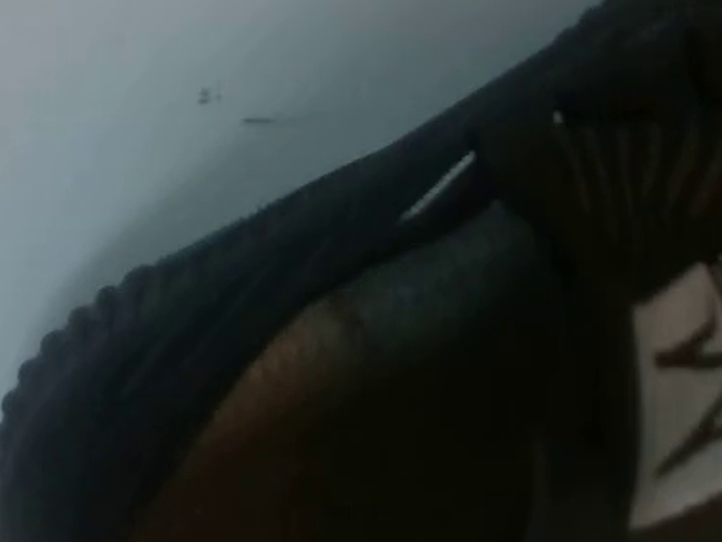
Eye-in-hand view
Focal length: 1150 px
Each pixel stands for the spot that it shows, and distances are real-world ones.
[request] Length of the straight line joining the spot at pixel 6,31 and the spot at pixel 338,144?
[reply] 72 millimeters.
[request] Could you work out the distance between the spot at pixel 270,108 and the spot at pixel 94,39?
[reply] 39 millimeters.
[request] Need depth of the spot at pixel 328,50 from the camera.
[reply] 236 millimeters.
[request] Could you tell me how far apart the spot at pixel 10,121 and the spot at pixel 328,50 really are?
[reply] 67 millimeters.
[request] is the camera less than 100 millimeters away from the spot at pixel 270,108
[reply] No.
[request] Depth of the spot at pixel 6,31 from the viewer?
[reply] 237 millimeters.
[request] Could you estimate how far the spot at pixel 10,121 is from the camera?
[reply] 238 millimeters.
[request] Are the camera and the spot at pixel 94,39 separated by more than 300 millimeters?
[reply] No.
